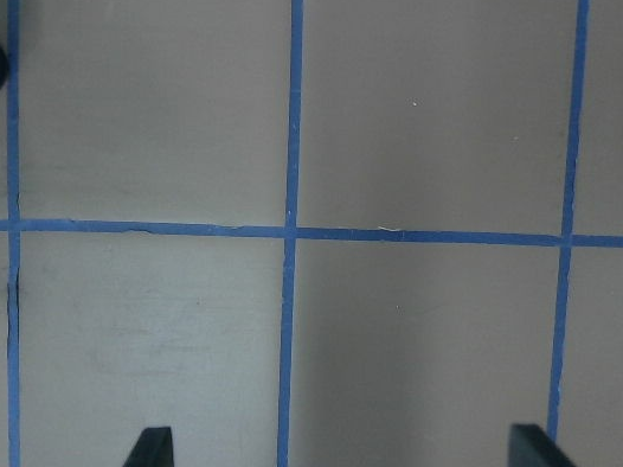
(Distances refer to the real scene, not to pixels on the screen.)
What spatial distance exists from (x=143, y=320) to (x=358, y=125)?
0.830 ft

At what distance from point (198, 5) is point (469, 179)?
27.5cm

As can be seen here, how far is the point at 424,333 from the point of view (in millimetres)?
486

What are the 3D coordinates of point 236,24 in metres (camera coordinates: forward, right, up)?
(0.464, -0.064, 0.177)

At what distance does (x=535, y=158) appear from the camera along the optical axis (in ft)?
1.57

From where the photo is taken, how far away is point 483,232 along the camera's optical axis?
0.48 meters

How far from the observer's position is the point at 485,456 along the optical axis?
49.4 centimetres

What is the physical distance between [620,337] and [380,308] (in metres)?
0.21

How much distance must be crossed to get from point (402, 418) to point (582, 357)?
16.9cm

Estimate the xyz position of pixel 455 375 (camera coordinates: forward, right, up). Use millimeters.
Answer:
(489, 128, -126)

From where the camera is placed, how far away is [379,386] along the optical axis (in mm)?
487

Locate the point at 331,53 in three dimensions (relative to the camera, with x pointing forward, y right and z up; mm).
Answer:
(468, 17, 153)

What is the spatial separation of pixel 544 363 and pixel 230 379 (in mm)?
279

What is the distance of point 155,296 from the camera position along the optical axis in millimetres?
477

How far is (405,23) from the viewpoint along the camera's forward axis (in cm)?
46.9

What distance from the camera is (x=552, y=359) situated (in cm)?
49.0

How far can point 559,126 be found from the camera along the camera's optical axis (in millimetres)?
478

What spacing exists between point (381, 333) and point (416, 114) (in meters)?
0.19
